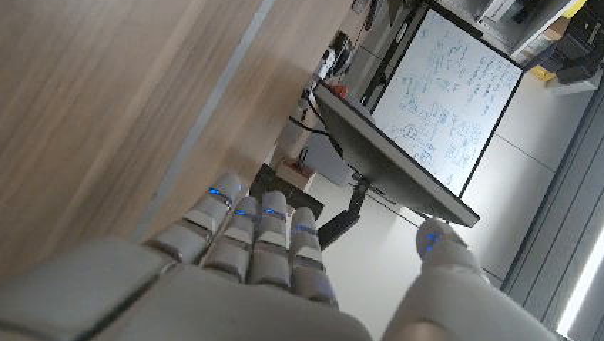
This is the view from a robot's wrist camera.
From the camera's viewpoint, the closer of the spot at pixel (318,92) and the spot at pixel (131,52) is the spot at pixel (131,52).
Of the spot at pixel (540,134) and the spot at pixel (200,57), the one nearer the lens is the spot at pixel (200,57).
Measured from the camera, the spot at pixel (51,126) is 166 mm away.
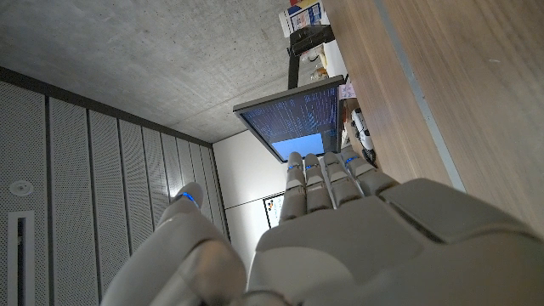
From the camera's viewpoint, the closer of the spot at pixel (65,193) and the spot at pixel (395,124) is the spot at pixel (395,124).
Of the spot at pixel (456,182) and the spot at pixel (155,179), the one nearer the lens is the spot at pixel (456,182).
Measured from the camera, the spot at pixel (432,72) is 211 mm away.
